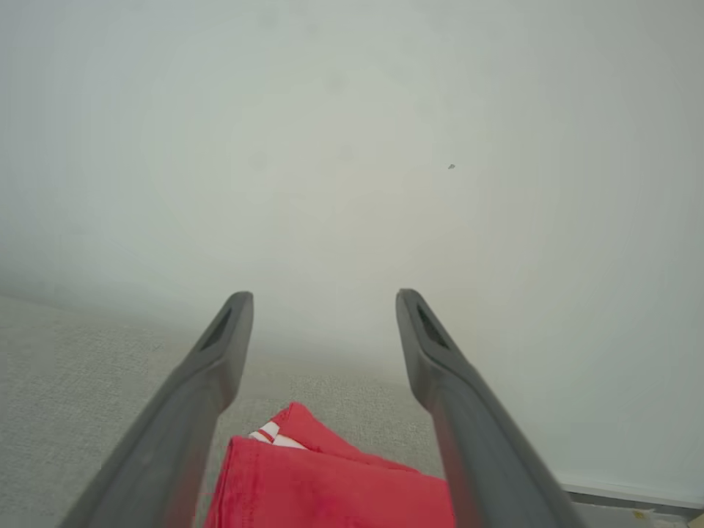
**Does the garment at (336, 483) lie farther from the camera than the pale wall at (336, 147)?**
No.

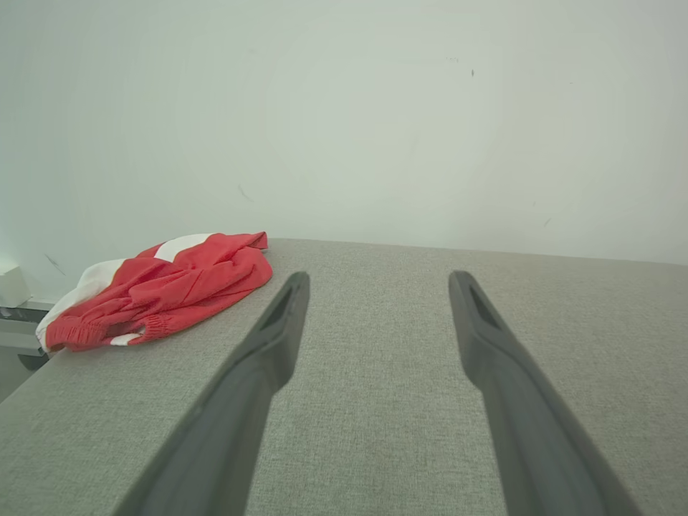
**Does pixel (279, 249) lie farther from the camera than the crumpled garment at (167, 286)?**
Yes.

